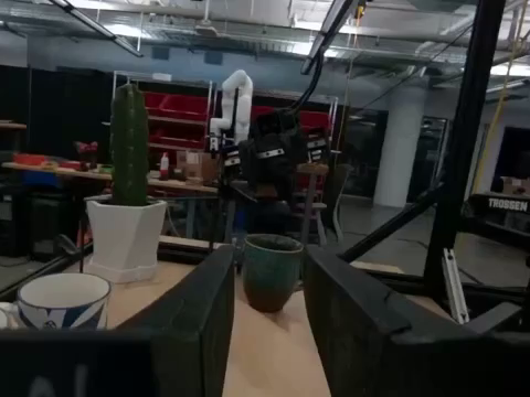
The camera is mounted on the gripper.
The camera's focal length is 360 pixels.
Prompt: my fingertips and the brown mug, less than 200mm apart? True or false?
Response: False.

